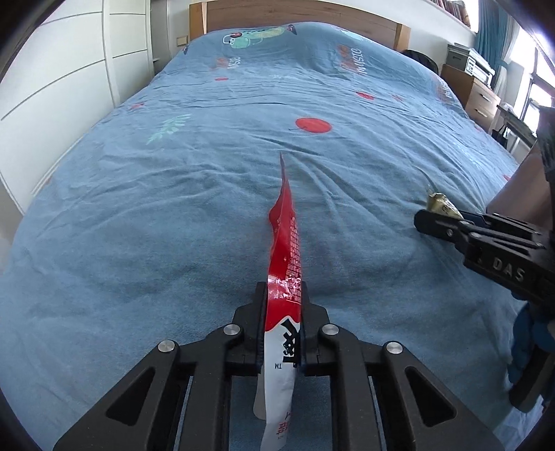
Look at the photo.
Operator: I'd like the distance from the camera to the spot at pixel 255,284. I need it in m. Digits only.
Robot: 0.113
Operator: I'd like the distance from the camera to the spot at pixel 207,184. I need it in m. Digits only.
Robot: 0.161
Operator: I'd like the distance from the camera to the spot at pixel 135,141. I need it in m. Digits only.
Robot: 0.229
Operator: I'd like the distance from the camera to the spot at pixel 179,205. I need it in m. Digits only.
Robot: 0.147
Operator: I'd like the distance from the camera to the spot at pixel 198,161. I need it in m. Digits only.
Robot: 0.183
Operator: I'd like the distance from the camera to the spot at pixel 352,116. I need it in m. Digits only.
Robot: 0.271
